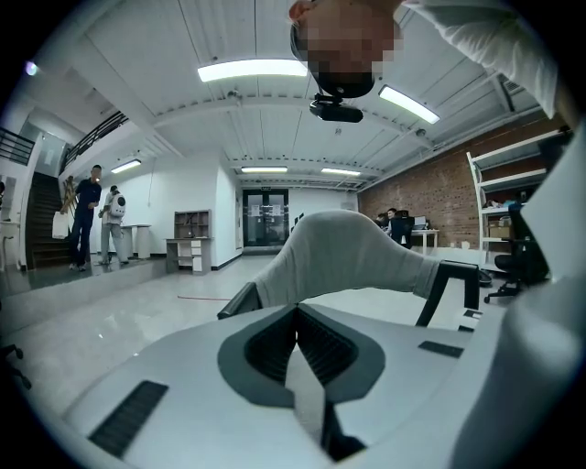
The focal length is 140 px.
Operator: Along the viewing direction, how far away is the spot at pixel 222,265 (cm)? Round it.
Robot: 291 cm
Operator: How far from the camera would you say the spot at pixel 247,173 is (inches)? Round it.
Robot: 162 in
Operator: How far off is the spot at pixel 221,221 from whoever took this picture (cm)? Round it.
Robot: 297 cm
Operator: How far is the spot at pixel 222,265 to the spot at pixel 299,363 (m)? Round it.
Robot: 3.06 m
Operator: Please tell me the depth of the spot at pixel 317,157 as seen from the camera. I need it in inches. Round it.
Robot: 138 in
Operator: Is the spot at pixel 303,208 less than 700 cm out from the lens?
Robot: yes
